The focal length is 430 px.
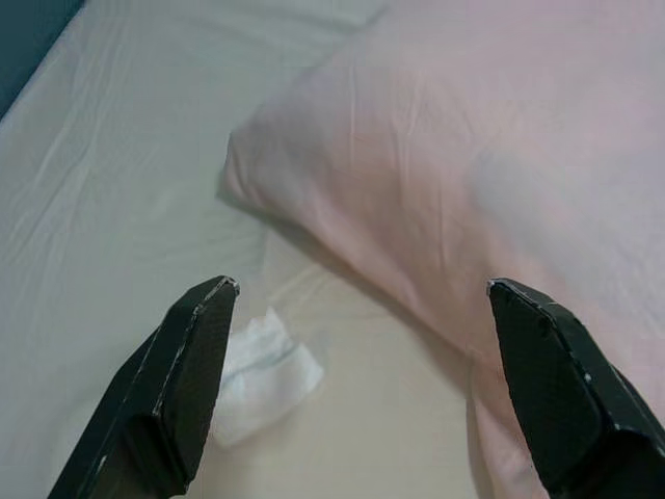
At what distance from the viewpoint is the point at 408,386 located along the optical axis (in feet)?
1.149

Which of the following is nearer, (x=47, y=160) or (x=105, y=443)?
(x=105, y=443)

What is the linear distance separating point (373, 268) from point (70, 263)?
1.280 feet

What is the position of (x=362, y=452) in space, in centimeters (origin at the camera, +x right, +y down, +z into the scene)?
(2.0, 16.0, 32.7)

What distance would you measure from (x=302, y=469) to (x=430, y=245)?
0.199 meters

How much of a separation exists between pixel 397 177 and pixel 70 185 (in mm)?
517

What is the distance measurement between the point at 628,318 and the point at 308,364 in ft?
0.808

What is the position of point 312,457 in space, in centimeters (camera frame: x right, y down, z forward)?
(-1.9, 16.6, 33.1)

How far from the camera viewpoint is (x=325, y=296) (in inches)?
16.27

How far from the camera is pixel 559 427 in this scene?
7.7 centimetres

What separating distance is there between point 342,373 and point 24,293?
0.401m

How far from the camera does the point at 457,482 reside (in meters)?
0.304

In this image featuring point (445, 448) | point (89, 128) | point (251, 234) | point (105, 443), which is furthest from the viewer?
point (89, 128)

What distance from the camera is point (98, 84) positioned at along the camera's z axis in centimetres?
75.6

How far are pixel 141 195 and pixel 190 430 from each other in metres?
0.555

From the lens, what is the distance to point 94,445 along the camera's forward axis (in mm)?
63

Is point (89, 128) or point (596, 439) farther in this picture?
point (89, 128)

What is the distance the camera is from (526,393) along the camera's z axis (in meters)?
0.090

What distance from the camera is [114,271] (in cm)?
49.3

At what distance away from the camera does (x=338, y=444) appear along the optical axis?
0.334 metres

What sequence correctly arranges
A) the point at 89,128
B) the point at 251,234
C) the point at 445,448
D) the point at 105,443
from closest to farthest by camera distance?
the point at 105,443, the point at 445,448, the point at 251,234, the point at 89,128

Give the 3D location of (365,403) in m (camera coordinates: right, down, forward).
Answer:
(0.024, 0.130, 0.348)

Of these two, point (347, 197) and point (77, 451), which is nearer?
point (77, 451)
